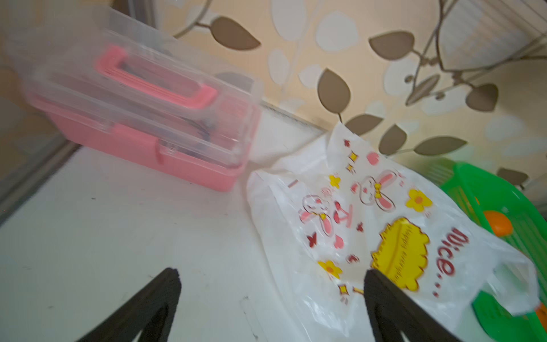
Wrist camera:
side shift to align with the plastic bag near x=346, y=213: 6.1 inches to the right
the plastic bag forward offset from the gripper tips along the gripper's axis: 10.0 inches
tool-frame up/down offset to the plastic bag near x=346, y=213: 6.5 inches down
